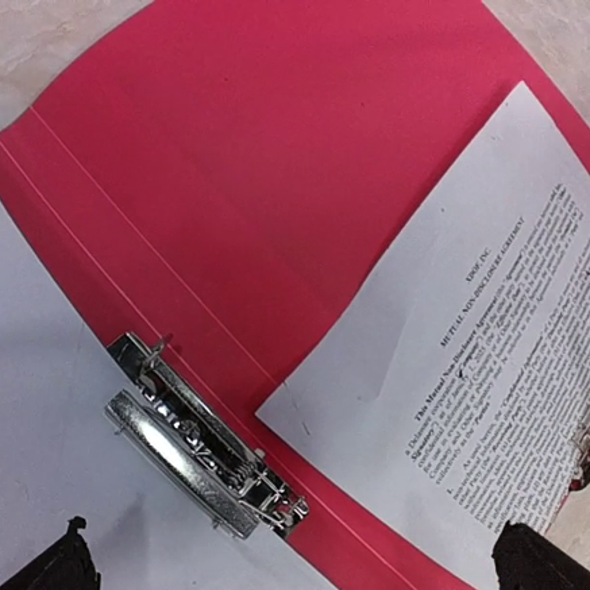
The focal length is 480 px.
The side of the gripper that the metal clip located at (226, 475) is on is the left.
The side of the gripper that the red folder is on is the left.
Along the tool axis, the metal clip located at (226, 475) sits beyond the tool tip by 0.061 m.
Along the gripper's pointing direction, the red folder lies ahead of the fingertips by 0.127 m.
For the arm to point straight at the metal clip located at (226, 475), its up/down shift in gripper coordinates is 0.033 m down.
